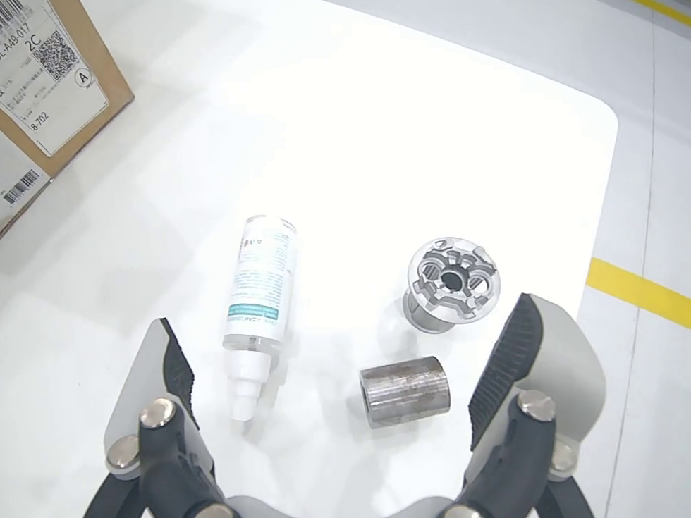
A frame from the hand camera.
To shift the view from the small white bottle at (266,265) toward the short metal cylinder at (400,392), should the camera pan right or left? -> right
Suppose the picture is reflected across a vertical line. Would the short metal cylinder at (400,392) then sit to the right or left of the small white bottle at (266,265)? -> left
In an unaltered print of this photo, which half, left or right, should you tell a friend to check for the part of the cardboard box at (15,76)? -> left
